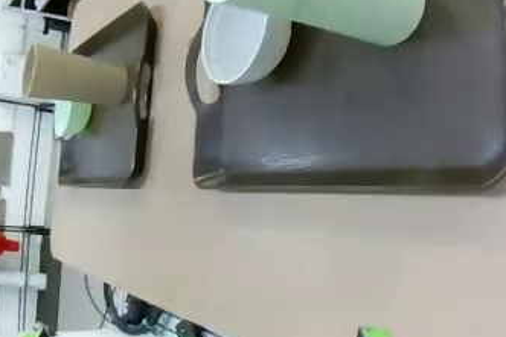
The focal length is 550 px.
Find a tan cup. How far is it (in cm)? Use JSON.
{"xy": [55, 73], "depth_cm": 80.8}
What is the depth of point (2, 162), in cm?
428.3
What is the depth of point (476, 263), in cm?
33.6
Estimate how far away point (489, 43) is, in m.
0.33
